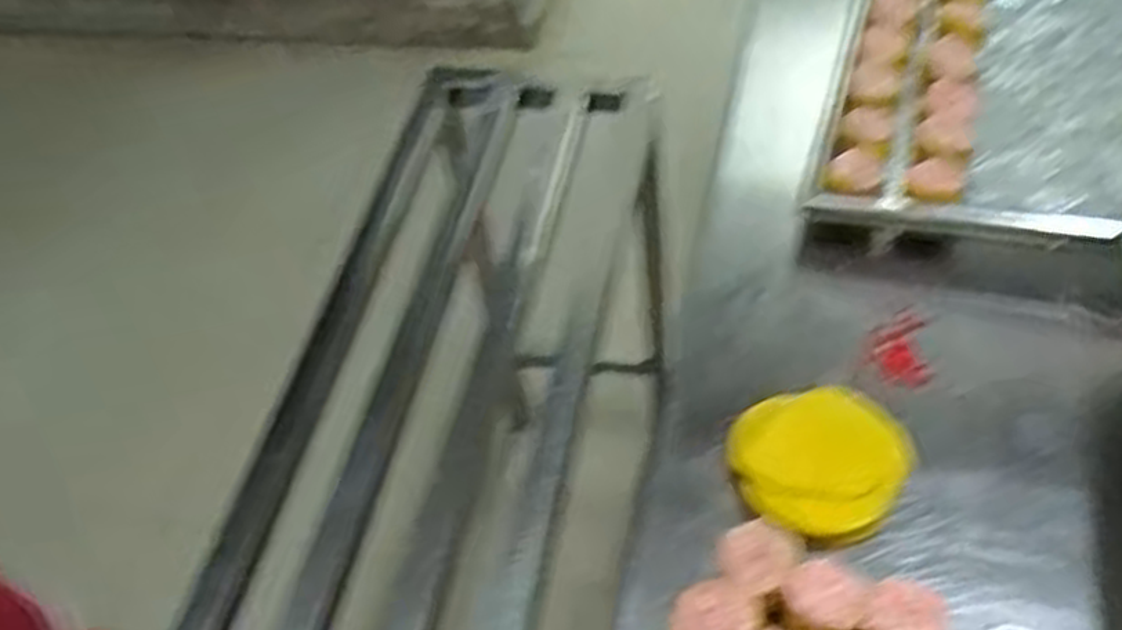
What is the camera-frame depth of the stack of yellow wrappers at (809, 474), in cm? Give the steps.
Edges: (725, 460), (916, 460)
Actual size parallel to the image plane ≈ 9.9 cm
Size in pixels = 916 - 725 = 191 px
Focal length ≈ 1080 px
Depth = focal length × actual size / size in pixels = 1080 × 9.9 / 191 = 56.0 cm
